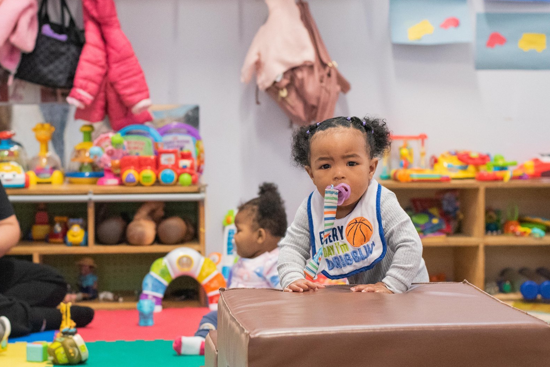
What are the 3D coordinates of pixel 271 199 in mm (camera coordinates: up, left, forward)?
(-63, 17, 3216)

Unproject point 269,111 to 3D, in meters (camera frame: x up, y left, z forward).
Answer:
(0.41, 0.04, 4.53)

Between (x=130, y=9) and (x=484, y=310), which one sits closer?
(x=484, y=310)

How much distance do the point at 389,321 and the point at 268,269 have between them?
5.61ft

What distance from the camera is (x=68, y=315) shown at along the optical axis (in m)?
3.49

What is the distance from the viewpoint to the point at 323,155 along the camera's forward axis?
2.00 meters

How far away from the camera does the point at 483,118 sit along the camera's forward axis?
4709mm

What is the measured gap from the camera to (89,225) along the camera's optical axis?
4.04 meters

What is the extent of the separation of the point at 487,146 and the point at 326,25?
1.18 metres

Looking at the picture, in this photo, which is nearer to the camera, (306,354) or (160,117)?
(306,354)

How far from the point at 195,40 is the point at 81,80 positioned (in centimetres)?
72

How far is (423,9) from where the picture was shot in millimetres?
4582

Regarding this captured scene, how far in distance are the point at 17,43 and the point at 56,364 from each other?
1.89 meters

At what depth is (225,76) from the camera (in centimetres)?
449

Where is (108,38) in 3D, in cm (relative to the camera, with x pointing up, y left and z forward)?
(78, 89, 420)

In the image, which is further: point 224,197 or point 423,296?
point 224,197

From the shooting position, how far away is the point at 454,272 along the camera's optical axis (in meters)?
4.71

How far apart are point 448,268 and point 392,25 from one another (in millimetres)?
1442

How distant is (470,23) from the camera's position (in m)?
4.64

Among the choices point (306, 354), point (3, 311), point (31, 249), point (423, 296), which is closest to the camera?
point (306, 354)

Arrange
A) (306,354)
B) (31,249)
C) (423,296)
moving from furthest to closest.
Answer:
(31,249) → (423,296) → (306,354)

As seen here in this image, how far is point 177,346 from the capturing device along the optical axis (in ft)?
9.95

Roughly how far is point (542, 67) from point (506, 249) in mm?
1075
